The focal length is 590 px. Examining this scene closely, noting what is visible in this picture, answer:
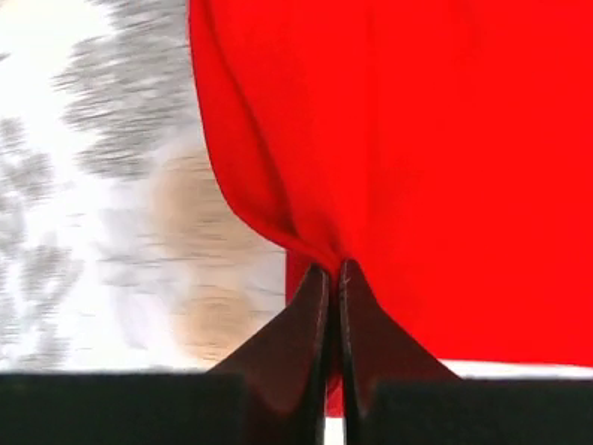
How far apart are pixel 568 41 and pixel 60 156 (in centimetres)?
17.3

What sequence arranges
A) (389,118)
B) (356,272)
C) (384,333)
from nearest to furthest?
(384,333) < (356,272) < (389,118)

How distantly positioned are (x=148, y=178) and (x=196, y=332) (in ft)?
0.18

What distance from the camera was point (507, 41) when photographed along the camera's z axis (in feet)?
0.61

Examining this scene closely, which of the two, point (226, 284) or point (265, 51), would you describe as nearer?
point (265, 51)

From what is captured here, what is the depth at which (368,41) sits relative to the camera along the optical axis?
185mm

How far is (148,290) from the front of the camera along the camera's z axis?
8.15 inches

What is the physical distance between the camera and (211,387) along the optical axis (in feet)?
0.11

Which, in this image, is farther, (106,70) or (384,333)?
(106,70)

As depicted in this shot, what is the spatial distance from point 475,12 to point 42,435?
7.28 inches

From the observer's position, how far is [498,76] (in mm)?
187

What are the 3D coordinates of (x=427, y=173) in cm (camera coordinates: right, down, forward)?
(4.4, -1.6, 19.3)

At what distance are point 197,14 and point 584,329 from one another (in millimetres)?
167

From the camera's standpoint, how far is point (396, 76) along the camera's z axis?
0.616 ft

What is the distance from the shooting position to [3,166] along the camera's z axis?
0.659 feet

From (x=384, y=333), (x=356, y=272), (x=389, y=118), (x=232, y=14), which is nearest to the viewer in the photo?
(x=384, y=333)

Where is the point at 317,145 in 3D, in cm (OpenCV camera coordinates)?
(0.6, -2.3, 17.2)

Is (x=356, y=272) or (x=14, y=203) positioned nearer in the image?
(x=356, y=272)

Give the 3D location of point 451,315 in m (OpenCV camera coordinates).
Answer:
(0.054, 0.032, 0.202)

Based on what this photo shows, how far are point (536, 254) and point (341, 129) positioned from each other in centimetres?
8.2

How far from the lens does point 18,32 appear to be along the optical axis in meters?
0.19

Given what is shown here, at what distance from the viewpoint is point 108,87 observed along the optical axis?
7.71 inches

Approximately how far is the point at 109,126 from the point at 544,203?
14.9 cm
